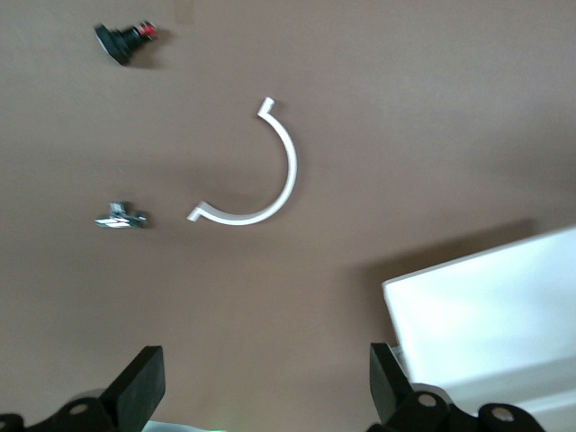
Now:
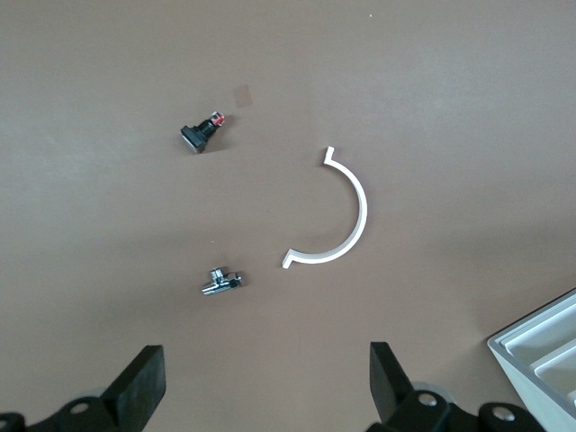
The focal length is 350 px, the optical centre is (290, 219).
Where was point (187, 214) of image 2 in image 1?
[97, 133]
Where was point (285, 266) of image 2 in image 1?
[192, 219]
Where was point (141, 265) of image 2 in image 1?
[36, 175]
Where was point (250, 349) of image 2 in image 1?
[140, 296]
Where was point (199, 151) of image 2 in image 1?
[121, 63]
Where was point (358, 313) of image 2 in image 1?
[262, 288]
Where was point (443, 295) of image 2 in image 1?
[355, 293]
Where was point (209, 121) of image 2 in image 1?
[134, 29]
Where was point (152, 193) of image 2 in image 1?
[60, 98]
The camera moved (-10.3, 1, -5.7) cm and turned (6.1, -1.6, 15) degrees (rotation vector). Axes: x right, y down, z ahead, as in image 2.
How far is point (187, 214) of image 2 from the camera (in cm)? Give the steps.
Same point in image 1: (97, 133)
Lens distortion: small
Without the rotation = (97, 133) rotated by (-6.1, 1.6, -15) degrees = (101, 222)
Disparity in x = 101 - 187 = -86 px
Pixels from centre = 101 - 290 = -189 px
Depth = (focal length · move right - pixels from centre · move ahead) / disparity = (350 · (-10.3) - (-189) · (-5.7)) / (-86) = (-3605 - 1077.3) / (-86) = -4682.3 / (-86) = 54.4 cm
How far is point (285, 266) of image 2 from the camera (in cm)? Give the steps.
Same point in image 1: (192, 219)
Lens distortion: small
Without the rotation = (192, 219) rotated by (-6.1, 1.6, -15) degrees = (210, 280)
Disparity in x = 210 - 285 = -75 px
Pixels from centre = 210 - 290 = -80 px
Depth = (focal length · move right - pixels from centre · move ahead) / disparity = (350 · (-10.3) - (-80) · (-5.7)) / (-75) = (-3605 - 456) / (-75) = -4061 / (-75) = 54.1 cm
